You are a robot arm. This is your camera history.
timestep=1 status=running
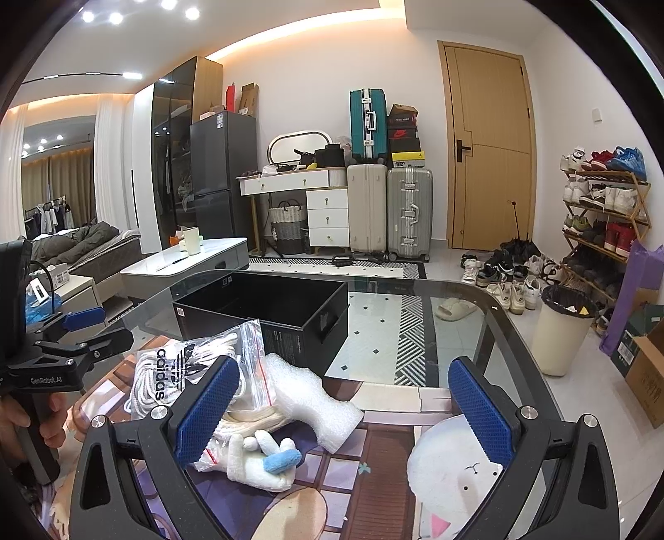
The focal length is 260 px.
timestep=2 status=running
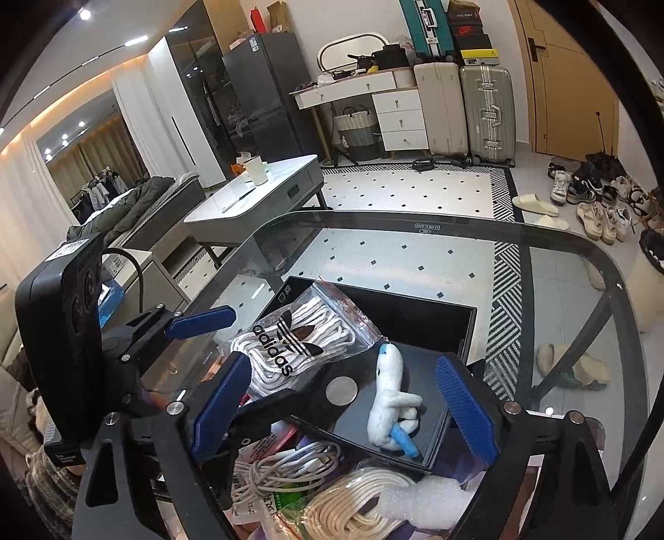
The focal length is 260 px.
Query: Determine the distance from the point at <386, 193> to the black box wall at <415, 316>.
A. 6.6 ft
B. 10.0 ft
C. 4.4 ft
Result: C
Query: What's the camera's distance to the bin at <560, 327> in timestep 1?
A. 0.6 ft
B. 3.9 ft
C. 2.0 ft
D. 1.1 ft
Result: C
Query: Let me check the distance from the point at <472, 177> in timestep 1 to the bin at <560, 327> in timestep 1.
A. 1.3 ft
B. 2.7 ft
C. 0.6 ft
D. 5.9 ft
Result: D
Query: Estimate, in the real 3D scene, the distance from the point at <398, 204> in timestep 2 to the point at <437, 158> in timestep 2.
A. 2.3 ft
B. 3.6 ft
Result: A
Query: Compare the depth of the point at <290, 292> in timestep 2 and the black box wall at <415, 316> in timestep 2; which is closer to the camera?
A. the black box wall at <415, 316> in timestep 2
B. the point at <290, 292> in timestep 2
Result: A
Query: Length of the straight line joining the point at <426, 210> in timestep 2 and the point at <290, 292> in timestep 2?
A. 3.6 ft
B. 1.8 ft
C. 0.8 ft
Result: A
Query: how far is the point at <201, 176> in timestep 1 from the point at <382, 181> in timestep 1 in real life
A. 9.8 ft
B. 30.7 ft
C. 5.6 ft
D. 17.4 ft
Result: C
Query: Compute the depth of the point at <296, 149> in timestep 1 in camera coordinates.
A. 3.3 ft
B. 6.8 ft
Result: B
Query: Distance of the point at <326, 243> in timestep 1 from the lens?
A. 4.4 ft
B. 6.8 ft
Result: B
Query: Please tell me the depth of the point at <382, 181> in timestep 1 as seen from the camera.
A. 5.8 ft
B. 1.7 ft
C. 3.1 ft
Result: A
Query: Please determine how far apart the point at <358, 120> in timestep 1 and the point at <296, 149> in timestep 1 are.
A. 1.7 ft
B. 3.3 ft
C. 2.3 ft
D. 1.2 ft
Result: C
